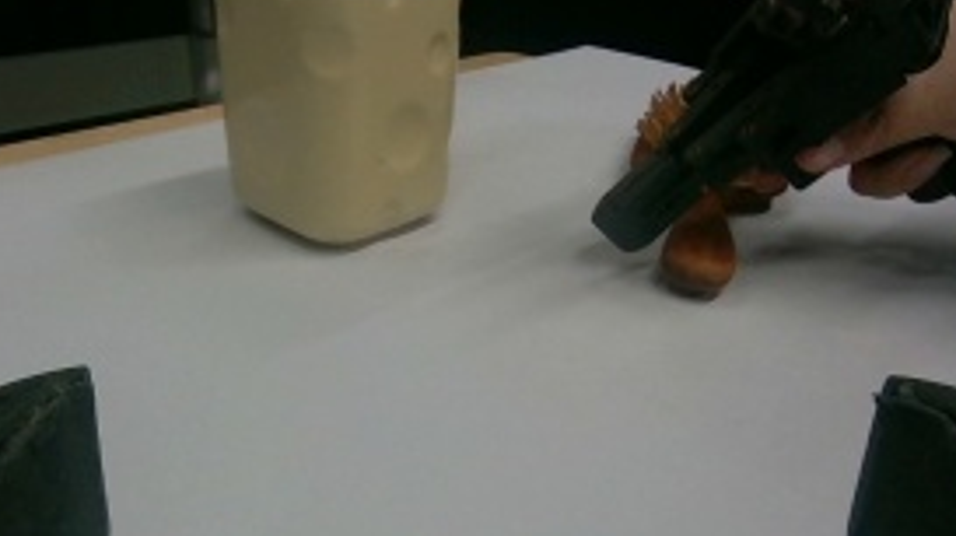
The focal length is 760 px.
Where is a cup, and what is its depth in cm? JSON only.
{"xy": [337, 19], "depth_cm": 27.8}
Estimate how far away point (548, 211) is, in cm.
38.5
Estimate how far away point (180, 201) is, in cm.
38.0
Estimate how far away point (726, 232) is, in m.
0.327
